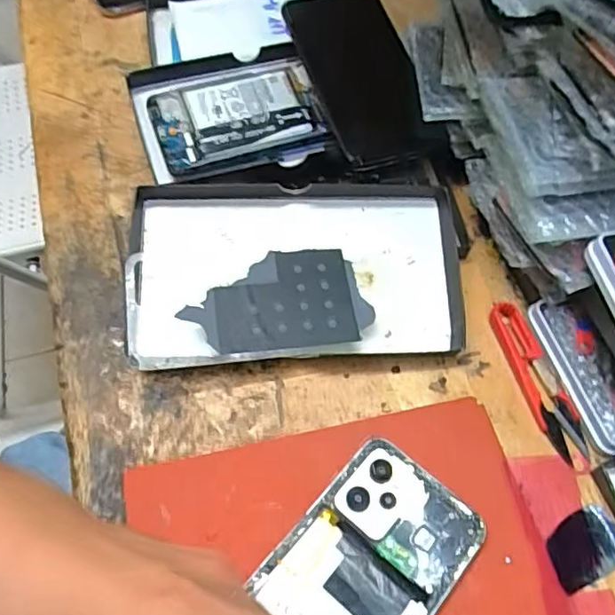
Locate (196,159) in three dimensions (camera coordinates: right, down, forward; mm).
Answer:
(-73, -98, 386)

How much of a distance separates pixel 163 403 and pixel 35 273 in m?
0.487

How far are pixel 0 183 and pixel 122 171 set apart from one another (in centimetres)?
48.2

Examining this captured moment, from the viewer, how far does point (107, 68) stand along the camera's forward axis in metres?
0.470

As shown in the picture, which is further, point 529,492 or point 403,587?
point 529,492

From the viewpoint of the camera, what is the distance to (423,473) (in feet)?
0.984

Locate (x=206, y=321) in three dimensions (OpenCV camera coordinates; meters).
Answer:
(-0.058, 0.008, 0.333)

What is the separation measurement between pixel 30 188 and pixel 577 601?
78.4cm

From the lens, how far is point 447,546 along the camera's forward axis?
0.925 feet

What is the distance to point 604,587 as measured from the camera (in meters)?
0.285

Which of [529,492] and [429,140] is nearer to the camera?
[529,492]

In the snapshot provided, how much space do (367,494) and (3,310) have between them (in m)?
1.030

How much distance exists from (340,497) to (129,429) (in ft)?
0.407

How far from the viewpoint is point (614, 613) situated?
280 mm

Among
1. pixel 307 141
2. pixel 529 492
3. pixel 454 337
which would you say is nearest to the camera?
pixel 529 492

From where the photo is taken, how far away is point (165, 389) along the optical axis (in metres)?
0.339

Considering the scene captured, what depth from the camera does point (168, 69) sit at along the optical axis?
411mm

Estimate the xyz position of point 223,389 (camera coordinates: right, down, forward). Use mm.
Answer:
(-49, 48, 338)

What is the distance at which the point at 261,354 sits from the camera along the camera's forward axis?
32.8cm

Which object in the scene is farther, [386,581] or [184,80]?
[184,80]

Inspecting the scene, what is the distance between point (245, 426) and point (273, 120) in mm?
207

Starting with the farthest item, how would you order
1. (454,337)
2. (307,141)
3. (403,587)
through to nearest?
1. (307,141)
2. (454,337)
3. (403,587)

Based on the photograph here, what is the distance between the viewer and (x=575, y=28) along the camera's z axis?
29.5cm
